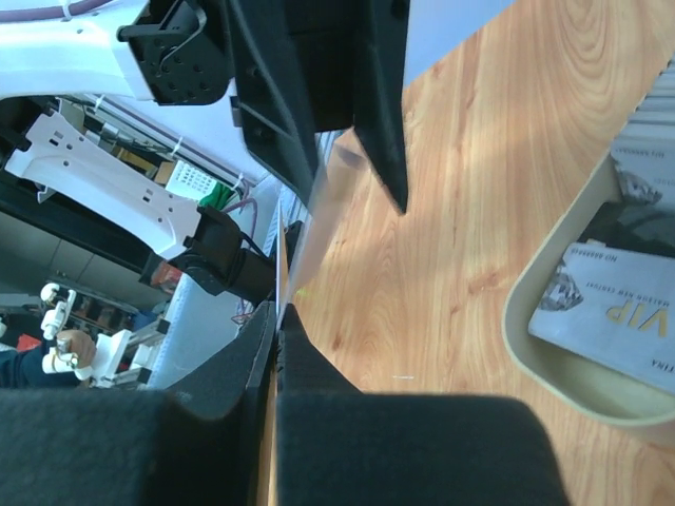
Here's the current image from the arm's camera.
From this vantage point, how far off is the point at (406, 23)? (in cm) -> 18.5 centimetres.
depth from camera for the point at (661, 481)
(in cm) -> 21.0 centimetres.
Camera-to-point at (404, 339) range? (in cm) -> 37.8 centimetres.
